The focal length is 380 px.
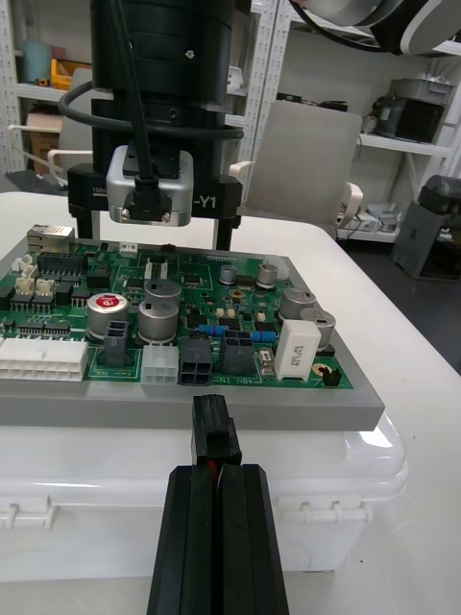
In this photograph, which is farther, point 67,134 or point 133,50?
point 67,134

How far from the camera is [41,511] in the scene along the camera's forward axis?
15.8 cm

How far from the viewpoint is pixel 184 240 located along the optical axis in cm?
69.0

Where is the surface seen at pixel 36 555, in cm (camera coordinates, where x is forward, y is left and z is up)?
(19.1, 9.7, -12.8)

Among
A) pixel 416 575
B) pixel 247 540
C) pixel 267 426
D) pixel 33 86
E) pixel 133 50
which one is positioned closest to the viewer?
pixel 247 540

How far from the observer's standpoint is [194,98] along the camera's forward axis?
8.49 inches

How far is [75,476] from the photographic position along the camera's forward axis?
0.159 m

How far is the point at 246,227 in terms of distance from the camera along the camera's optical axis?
81.4 cm

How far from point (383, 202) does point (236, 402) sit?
10.989ft

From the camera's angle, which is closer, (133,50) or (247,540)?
(247,540)

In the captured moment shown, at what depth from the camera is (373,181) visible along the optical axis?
298.6 cm

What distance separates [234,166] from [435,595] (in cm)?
156.1

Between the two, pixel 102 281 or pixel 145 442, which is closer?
pixel 145 442

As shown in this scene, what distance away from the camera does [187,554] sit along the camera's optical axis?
0.248ft

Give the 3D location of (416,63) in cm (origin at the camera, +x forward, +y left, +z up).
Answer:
(262.0, -132.9, 170.5)

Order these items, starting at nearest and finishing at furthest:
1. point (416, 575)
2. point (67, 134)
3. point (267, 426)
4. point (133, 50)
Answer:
1. point (267, 426)
2. point (133, 50)
3. point (416, 575)
4. point (67, 134)

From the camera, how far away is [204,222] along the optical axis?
80.2 cm

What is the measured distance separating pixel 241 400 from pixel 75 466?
0.077m

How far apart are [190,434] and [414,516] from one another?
0.739 feet

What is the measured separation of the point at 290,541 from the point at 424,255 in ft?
8.840

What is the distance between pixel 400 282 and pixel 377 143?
37.46 inches

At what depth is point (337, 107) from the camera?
8.788 ft

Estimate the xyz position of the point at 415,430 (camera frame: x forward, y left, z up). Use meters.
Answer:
(0.360, -0.181, -0.120)
